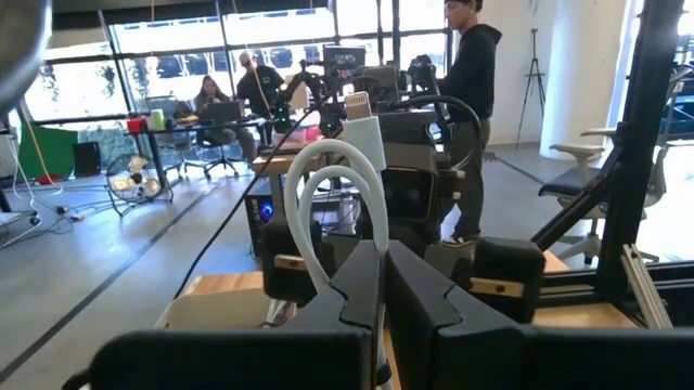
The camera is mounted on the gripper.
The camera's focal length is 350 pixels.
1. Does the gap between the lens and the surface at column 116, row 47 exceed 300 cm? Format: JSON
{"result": true}
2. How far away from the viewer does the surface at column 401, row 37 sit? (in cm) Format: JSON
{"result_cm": 426.8}
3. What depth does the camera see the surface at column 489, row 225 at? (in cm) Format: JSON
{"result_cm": 273.6}
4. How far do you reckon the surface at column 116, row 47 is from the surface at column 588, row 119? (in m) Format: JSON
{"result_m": 5.714}
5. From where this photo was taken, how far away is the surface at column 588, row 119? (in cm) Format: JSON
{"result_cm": 394.3}
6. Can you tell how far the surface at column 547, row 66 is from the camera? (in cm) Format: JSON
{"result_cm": 447.5}
